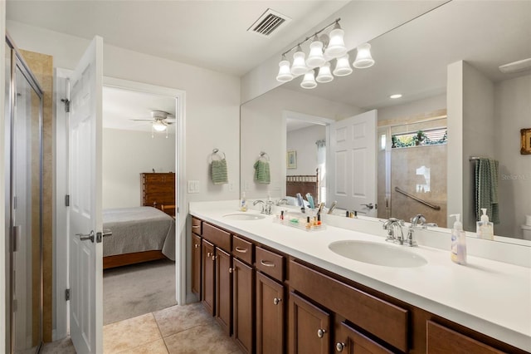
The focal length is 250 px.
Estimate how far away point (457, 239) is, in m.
1.04
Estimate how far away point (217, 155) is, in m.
2.68
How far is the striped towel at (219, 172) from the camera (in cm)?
259.8
